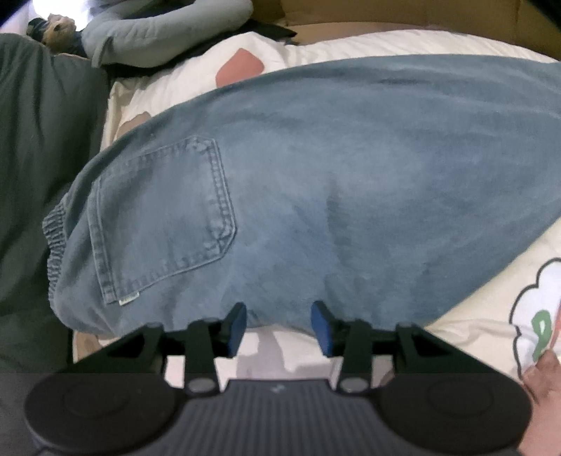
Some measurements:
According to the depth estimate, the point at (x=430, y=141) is 20.5 cm from the camera.
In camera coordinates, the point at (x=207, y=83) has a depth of 28.8 cm.
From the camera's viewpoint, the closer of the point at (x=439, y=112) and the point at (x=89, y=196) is the point at (x=439, y=112).
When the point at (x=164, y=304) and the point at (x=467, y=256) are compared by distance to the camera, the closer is the point at (x=467, y=256).
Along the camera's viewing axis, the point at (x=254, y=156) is 24.7 cm out.
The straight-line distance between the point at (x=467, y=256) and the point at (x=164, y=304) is 27.1 cm.
